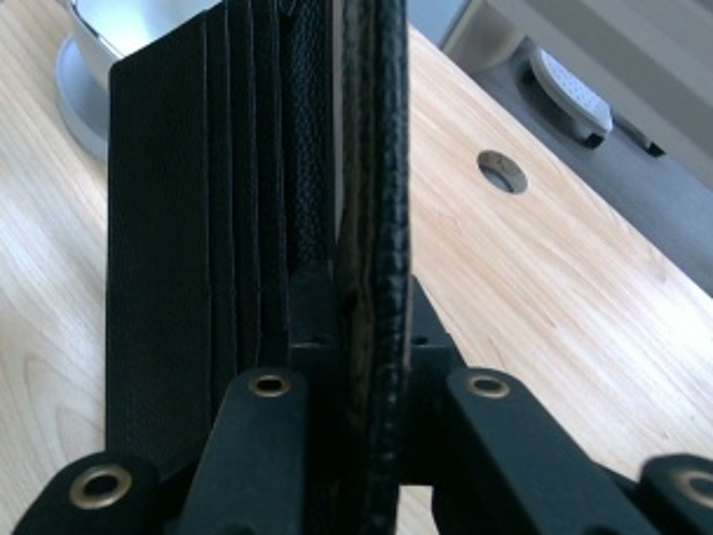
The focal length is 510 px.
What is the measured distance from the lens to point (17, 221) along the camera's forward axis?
24.4cm

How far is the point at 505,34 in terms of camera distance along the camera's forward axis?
164.1cm

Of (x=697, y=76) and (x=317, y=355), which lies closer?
(x=317, y=355)

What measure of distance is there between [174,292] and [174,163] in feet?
0.141

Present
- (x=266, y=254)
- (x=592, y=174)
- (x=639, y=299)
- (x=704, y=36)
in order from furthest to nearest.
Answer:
(x=592, y=174) → (x=704, y=36) → (x=639, y=299) → (x=266, y=254)

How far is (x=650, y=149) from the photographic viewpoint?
1868mm

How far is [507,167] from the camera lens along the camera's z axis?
455 millimetres

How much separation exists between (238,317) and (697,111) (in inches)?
52.41

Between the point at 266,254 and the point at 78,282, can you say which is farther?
the point at 78,282

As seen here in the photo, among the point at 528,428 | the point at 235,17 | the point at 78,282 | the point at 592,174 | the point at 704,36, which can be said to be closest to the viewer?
the point at 528,428

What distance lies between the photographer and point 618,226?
1.546 ft

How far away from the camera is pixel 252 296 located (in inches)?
5.13

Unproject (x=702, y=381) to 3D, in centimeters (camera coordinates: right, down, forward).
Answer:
(25.1, 8.3, 39.5)

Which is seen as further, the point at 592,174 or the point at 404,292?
the point at 592,174

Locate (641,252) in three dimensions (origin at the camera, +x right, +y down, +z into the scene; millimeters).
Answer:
(243, -13, 462)

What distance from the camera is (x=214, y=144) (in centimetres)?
15.4

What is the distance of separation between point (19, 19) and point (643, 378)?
492mm

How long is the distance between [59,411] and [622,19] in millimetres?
1354

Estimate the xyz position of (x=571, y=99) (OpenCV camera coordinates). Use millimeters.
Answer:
(677, -534, 1695)

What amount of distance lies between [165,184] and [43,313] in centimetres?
11.4

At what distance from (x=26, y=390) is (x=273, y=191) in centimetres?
15.9

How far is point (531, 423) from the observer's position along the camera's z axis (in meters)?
0.066

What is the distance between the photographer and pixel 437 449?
0.248 feet
